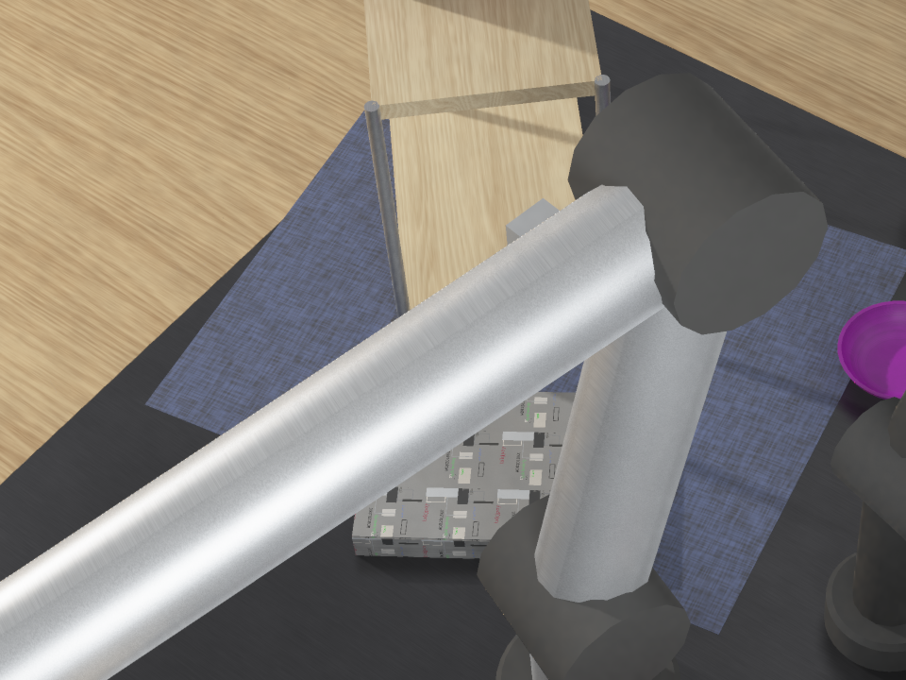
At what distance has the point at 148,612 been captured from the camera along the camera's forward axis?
1132 mm

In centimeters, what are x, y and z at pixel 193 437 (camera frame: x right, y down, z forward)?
(-20.5, 7.7, 171.0)

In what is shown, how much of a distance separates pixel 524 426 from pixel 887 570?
324mm

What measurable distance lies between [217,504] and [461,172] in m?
0.761

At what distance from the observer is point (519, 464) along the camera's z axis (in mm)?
1637

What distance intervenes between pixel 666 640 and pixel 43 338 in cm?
178.7

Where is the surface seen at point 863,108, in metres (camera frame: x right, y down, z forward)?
(0.604, -0.341, 3.180)

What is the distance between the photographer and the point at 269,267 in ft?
5.954

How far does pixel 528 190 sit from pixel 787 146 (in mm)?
228

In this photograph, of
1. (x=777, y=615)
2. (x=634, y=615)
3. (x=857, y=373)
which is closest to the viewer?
(x=634, y=615)

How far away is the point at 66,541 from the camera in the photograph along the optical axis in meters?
1.151

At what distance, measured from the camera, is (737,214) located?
1.115 metres

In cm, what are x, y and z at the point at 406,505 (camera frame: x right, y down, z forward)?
(-3.5, 12.4, 162.2)

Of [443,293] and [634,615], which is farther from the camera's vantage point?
[634,615]

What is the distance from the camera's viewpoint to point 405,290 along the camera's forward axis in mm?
1691

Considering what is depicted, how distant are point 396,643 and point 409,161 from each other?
1.536 feet

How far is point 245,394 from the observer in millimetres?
1732

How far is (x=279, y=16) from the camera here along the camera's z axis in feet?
11.177

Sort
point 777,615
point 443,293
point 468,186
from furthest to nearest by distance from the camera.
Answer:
point 468,186 > point 777,615 > point 443,293

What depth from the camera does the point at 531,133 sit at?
6.126 ft

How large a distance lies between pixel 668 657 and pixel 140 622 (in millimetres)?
425
